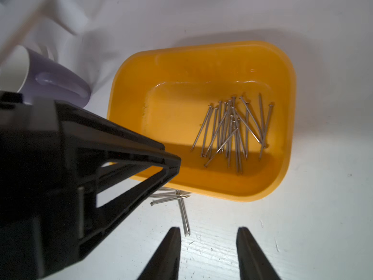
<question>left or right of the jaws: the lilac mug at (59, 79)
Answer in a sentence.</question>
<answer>Horizontally, the lilac mug at (59, 79) is offset from the gripper to the left.</answer>
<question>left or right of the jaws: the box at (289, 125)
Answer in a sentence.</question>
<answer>Horizontally, the box at (289, 125) is offset from the gripper to the right.</answer>
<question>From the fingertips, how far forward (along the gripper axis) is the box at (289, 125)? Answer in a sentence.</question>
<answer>The approach-axis offset between the TCP and the box at (289, 125) is 8.9 centimeters.</answer>
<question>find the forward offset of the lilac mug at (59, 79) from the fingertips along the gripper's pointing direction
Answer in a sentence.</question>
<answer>Projected onto the approach axis, the distance from the fingertips to the lilac mug at (59, 79) comes to 22.1 centimeters.</answer>
